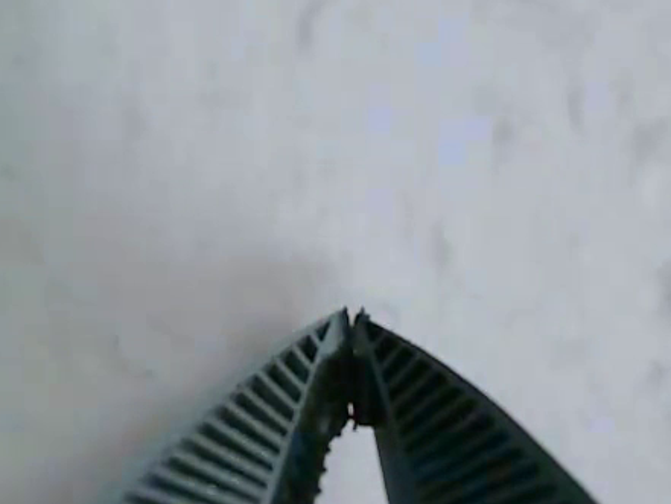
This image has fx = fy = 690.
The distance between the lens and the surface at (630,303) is 13.9 cm.
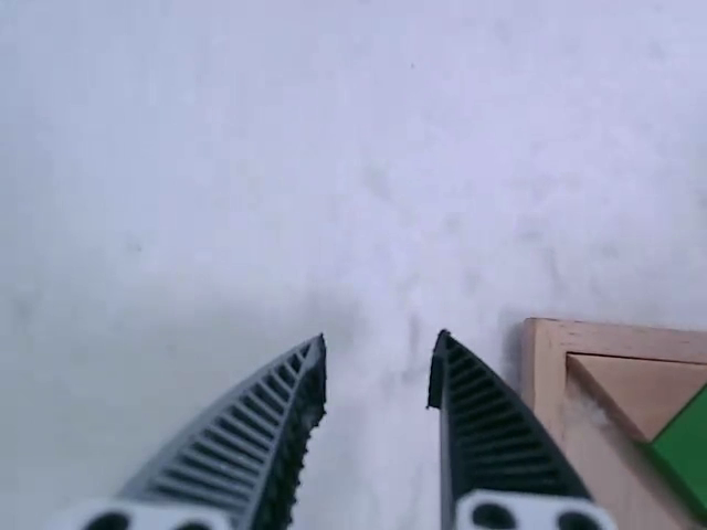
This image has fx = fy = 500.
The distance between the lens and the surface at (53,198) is 15.0 cm.
